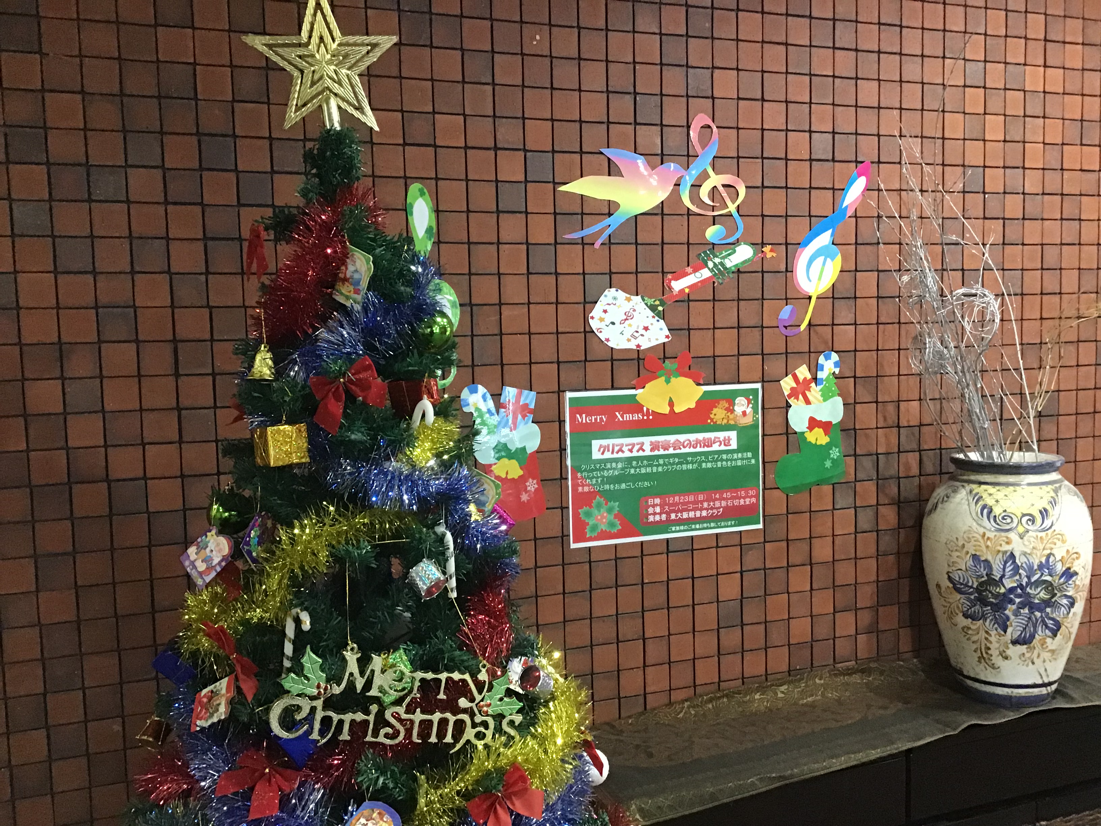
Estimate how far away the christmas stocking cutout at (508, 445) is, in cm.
129.4
